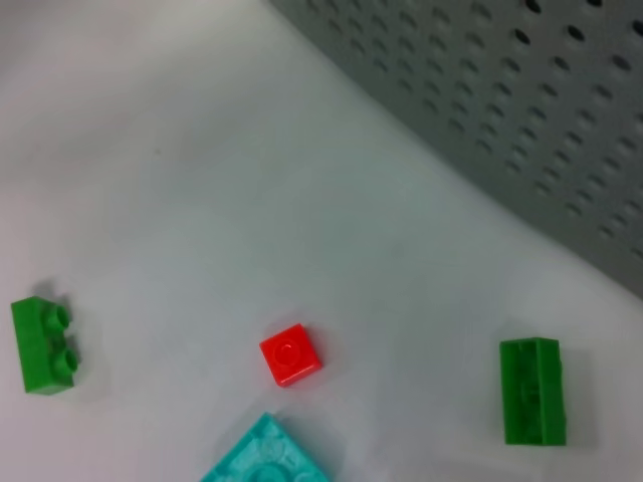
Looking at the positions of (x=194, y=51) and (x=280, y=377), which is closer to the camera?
(x=280, y=377)

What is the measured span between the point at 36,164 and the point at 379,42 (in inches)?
5.78

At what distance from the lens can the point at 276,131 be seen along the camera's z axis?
0.772ft

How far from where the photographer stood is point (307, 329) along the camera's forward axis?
21.3 centimetres

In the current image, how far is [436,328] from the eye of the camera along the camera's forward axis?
0.208 metres

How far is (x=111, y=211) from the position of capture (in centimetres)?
23.5

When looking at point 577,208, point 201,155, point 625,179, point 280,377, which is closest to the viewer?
point 625,179

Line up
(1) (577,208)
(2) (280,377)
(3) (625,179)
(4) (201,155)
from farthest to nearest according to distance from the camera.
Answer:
(4) (201,155) > (2) (280,377) > (1) (577,208) > (3) (625,179)

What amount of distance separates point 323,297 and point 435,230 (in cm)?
4.7

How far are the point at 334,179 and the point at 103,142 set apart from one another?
0.308 ft

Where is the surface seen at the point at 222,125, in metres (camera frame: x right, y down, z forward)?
(-0.041, -0.047, 0.239)

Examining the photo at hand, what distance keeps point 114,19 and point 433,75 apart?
15.3 centimetres

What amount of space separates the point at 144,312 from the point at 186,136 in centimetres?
7.0

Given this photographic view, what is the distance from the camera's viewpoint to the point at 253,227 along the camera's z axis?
22.6 centimetres

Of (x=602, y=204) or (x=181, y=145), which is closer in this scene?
(x=602, y=204)

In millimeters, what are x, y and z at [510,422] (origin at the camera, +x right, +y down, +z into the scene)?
(57, 56, 191)

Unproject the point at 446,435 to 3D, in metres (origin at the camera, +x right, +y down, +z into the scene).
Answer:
(0.038, 0.062, 0.198)

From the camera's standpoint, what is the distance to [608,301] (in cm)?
20.3

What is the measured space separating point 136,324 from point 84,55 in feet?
0.382

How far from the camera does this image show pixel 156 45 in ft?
0.826

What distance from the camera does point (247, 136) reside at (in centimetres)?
23.6

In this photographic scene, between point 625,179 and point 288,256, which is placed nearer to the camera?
point 625,179

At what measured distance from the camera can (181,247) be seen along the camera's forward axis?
8.95 inches
